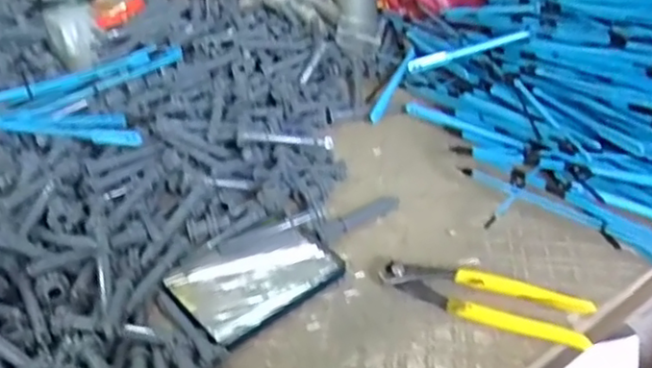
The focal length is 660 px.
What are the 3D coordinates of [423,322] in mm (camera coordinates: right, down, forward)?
(76, 108, 517)

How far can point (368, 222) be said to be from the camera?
0.610 meters

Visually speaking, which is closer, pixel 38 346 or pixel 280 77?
pixel 38 346

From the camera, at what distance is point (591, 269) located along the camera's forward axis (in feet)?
1.826

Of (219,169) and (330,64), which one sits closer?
(219,169)

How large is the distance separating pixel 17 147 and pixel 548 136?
0.494 meters

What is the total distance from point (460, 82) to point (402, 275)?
29.5 centimetres

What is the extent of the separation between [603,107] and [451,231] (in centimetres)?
18.3

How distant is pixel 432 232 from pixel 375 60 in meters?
0.305

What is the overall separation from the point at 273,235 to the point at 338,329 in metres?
0.114

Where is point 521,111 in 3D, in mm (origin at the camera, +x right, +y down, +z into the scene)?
(196, -72, 659)

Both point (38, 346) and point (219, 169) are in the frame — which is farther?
point (219, 169)

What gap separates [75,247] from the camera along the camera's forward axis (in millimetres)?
533

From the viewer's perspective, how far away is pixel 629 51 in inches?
25.17

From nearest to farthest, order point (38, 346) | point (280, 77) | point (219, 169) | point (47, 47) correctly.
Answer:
point (38, 346)
point (219, 169)
point (280, 77)
point (47, 47)

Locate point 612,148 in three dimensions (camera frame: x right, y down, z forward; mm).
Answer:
(261, -32, 600)

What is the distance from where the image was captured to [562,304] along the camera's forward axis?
51.5cm

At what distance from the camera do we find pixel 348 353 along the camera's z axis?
0.500 metres

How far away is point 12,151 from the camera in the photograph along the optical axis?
1.959 feet

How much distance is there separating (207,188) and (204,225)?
3.4 centimetres

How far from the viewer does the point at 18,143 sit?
61.8 centimetres

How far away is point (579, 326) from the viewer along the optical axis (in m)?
0.519

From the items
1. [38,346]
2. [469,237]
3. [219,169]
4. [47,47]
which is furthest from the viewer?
[47,47]
